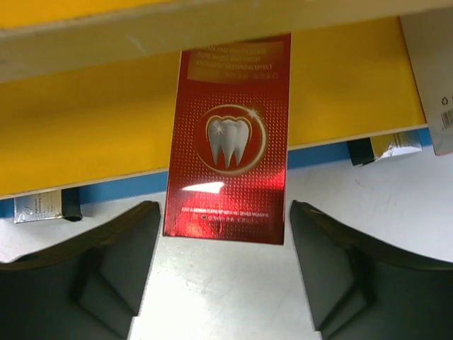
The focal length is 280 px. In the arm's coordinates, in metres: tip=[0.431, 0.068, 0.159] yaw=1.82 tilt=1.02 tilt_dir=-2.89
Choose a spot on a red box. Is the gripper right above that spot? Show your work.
Red box: pixel (227, 173)
Where the gripper would land: (219, 204)
Error right in the picture ≈ 0.004 m
Error up in the picture ≈ 0.013 m
Picture right, in the arm's axes = (cos(yaw), sin(yaw)) = (cos(1.82), sin(1.82)) = (-0.247, 0.969)
Picture up, in the arm's axes = (-sin(yaw), cos(yaw)) = (-0.969, -0.247)
Move = error right · picture right + error up · picture up = 0.004 · (-0.247, 0.969) + 0.013 · (-0.969, -0.247) = (-0.014, 0.001) m
New position = tip + move = (0.431, 0.068) + (-0.014, 0.001) = (0.417, 0.069) m
Length of the move = √((-0.014)² + 0.001²) = 0.014 m
Lined up (within 0.02 m)? 0.014 < 0.02, so yes
